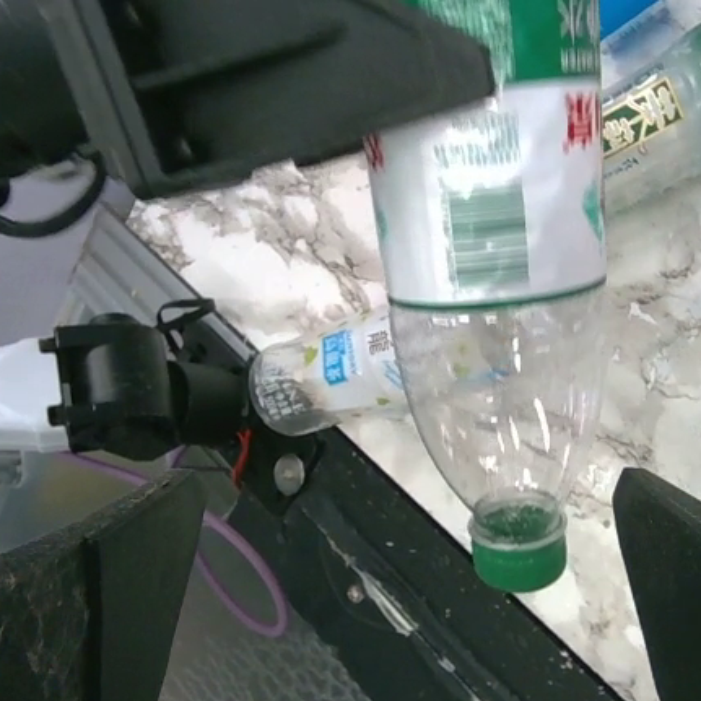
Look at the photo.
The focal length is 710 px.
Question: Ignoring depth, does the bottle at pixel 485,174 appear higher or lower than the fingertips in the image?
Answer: Higher

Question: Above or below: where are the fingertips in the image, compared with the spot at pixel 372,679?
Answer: Above

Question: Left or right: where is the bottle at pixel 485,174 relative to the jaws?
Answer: Right

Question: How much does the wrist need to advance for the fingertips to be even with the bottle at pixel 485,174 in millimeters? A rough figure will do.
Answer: ~70 millimeters

